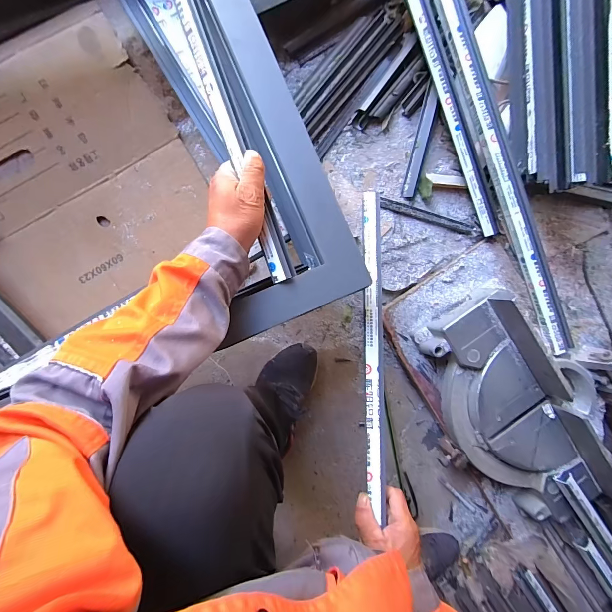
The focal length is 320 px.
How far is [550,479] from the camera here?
0.654 metres

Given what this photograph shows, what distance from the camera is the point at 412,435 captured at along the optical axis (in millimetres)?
740

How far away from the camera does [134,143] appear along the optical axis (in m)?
0.618

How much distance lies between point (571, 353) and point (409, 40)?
28.29 inches

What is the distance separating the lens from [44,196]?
2.036ft

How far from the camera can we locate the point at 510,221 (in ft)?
1.995

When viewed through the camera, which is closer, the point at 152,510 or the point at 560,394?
the point at 152,510

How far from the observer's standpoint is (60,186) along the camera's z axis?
2.030 ft

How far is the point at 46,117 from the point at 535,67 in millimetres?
896

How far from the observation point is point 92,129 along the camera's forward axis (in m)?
0.599

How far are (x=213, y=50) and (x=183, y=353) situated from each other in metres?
0.382

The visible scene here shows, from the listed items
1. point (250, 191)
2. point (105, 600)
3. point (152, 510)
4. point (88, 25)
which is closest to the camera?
point (105, 600)

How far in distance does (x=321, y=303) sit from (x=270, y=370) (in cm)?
28.4

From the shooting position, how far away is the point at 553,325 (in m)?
0.619

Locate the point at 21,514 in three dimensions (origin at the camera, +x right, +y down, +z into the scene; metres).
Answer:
(-0.152, 0.111, 0.172)

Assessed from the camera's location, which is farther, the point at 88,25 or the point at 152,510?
the point at 88,25

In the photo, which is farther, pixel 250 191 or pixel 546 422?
pixel 546 422

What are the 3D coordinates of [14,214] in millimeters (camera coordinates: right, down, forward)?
(-564, -177, 620)

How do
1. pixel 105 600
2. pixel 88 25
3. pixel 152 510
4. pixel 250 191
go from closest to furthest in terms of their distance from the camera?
1. pixel 105 600
2. pixel 152 510
3. pixel 250 191
4. pixel 88 25

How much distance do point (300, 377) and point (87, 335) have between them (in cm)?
42.5

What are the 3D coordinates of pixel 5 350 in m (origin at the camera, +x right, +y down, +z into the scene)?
(-0.498, 0.073, 0.533)

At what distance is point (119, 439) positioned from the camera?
23.4 centimetres

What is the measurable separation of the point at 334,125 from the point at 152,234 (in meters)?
0.439
